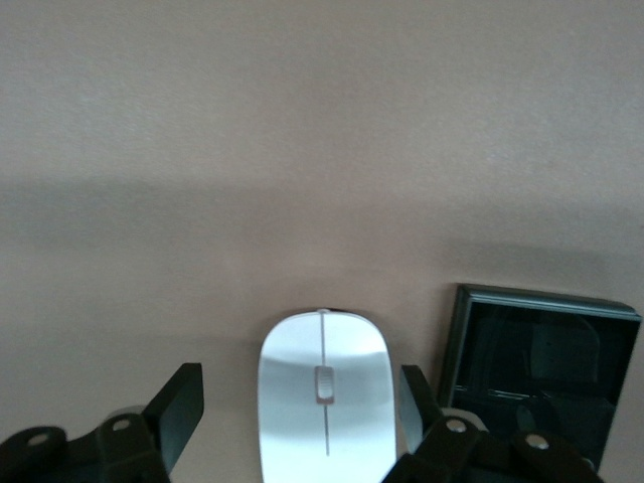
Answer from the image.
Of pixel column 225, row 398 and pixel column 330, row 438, pixel column 330, row 438 is higher.
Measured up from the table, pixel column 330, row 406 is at 0.02 m.
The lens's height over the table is 0.17 m.
